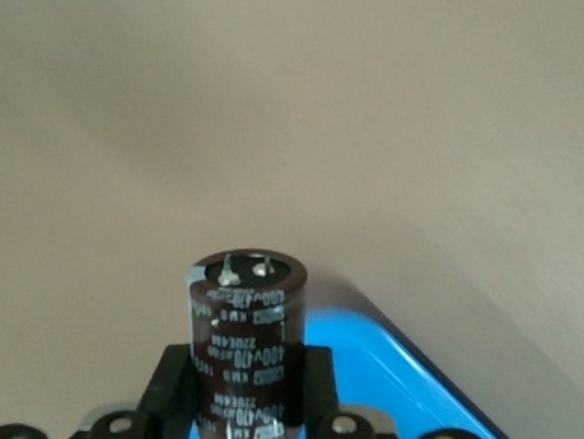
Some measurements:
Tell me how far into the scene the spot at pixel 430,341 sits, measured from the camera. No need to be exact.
0.31 m

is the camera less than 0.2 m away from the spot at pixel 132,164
no

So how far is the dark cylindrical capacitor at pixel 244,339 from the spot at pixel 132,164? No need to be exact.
0.19 m

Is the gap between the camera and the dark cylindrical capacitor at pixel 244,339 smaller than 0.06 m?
no

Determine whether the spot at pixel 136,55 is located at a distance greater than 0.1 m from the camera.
yes

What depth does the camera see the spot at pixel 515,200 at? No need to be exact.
0.29 m

